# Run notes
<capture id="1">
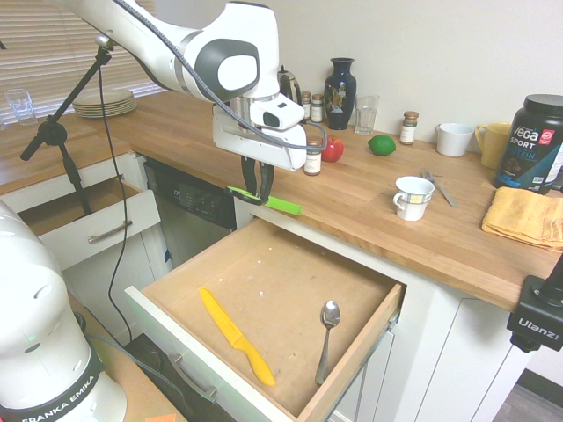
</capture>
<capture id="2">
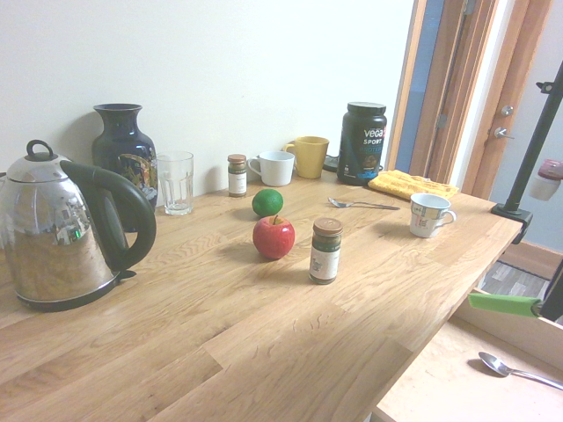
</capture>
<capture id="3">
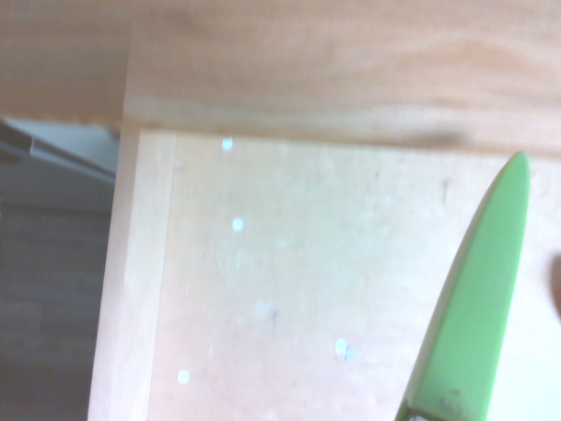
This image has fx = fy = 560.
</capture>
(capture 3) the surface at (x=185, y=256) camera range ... 42.9 centimetres.
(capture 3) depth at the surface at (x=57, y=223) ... 117.6 centimetres.
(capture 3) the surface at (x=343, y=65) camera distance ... 23.1 centimetres.
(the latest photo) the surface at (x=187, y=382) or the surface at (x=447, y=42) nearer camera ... The surface at (x=447, y=42).
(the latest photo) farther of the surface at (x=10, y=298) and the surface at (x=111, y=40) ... The surface at (x=10, y=298).
